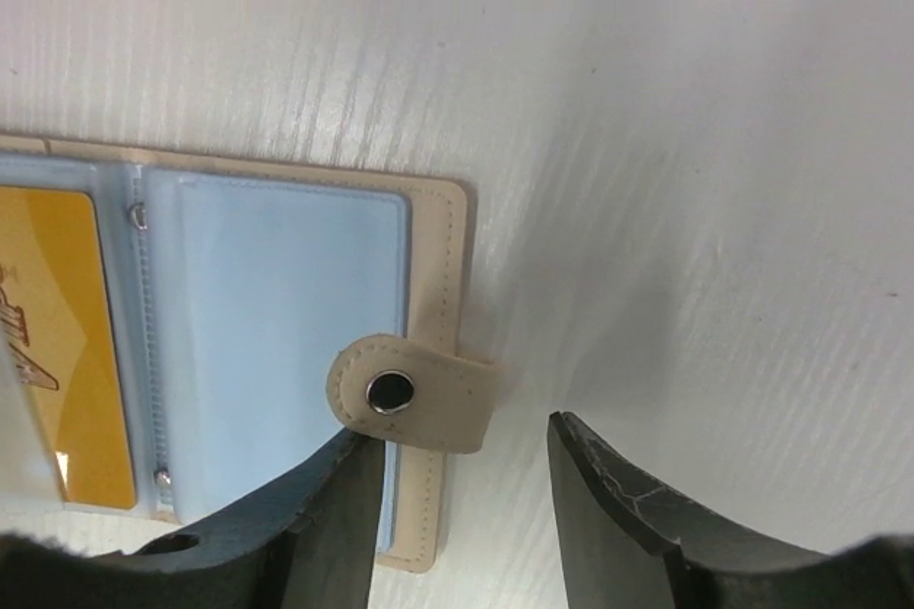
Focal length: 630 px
### How far does the gold card seen at (x=34, y=225) sit to either side of the jaws, in millimeters?
108 to the left

### fingertips—the beige card holder seen at (x=437, y=424) distance, in millimeters?
17

### How far forward along the tool axis does the gold card seen at (x=34, y=225) sit relative to the gripper's fingertips, in millimeters?
42

